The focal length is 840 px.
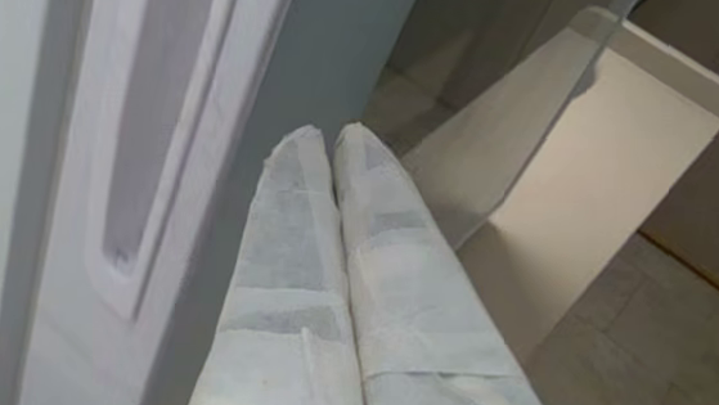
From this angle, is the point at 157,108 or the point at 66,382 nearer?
the point at 157,108

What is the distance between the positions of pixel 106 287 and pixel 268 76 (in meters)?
0.07

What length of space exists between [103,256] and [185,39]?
62 mm

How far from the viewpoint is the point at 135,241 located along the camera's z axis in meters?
0.19

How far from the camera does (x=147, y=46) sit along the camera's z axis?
156mm

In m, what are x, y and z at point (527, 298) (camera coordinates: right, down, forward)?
(0.105, 0.061, 0.549)

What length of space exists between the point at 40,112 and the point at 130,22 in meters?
0.04

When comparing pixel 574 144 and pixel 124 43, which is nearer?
pixel 124 43

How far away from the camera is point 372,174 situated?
127 millimetres

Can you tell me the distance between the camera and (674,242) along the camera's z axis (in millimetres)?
2194

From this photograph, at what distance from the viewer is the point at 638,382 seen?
185.9 cm

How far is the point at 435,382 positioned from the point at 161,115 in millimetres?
95

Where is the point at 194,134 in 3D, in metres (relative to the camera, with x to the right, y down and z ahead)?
(-0.033, -0.014, 0.163)

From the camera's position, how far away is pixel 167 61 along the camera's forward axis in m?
0.16

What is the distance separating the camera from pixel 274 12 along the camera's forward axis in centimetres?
14.6

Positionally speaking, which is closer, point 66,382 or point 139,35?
point 139,35

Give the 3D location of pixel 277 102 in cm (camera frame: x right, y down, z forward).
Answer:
(-1.7, -2.0, 16.5)

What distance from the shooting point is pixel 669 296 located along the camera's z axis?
6.989 ft

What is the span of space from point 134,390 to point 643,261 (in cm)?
211.2

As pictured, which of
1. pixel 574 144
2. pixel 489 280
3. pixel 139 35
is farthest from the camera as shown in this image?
pixel 574 144

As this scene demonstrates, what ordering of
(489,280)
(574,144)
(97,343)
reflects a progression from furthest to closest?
(574,144) → (489,280) → (97,343)

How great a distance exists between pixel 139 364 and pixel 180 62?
85 millimetres

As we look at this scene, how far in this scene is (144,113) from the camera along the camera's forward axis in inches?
6.53
